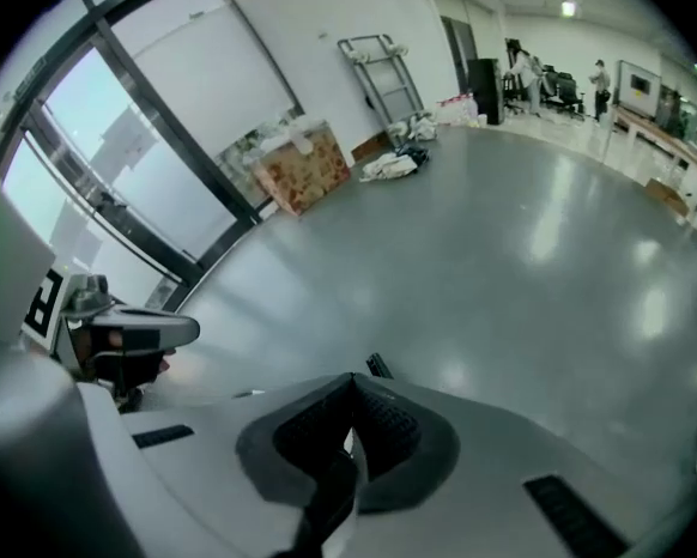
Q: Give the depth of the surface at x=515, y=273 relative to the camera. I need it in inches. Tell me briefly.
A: The surface at x=515, y=273 appears at a camera distance of 18.5 inches.
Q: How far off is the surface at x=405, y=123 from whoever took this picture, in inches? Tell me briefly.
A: The z-distance from the camera to the surface at x=405, y=123 is 49.9 inches.
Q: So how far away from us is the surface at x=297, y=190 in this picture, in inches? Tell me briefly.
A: Looking through the camera, the surface at x=297, y=190 is about 48.3 inches away.
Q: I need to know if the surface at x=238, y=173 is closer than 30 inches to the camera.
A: Nope.
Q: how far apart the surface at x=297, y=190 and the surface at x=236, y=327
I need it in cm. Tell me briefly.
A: The surface at x=236, y=327 lies at a distance from the surface at x=297, y=190 of about 98.4 centimeters.
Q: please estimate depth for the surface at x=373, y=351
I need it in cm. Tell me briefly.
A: From the viewpoint of this photo, the surface at x=373, y=351 is 53.3 centimeters away.
